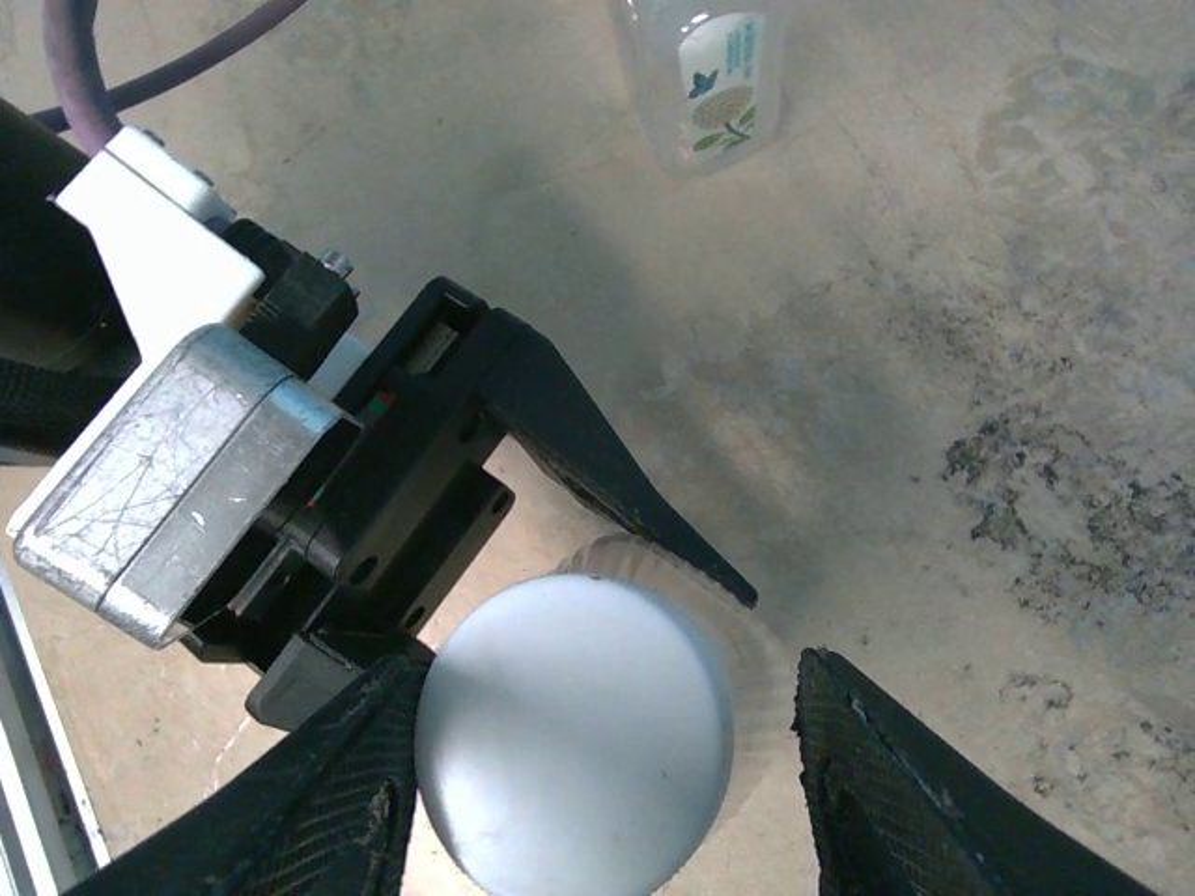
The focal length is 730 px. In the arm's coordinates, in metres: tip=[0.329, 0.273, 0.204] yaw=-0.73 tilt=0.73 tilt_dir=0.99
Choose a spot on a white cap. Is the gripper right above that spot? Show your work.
White cap: pixel (570, 756)
Where the gripper would land: (609, 692)
Error right in the picture ≈ -0.004 m
Error up in the picture ≈ -0.008 m
Picture right, in the arm's axes = (cos(yaw), sin(yaw)) = (cos(-0.73), sin(-0.73)) = (0.745, -0.667)
Picture up, in the arm's axes = (-sin(yaw), cos(yaw)) = (0.667, 0.745)
Move = error right × picture right + error up × picture up = -0.004 × (0.745, -0.667) + (-0.008) × (0.667, 0.745) = (-0.008, -0.003) m
New position = tip + move = (0.329, 0.273) + (-0.008, -0.003) = (0.321, 0.270) m
Distance to move = √((-0.008)² + (-0.003)²) = 0.009 m
Lined up (within 0.02 m)? 0.009 < 0.02, so yes
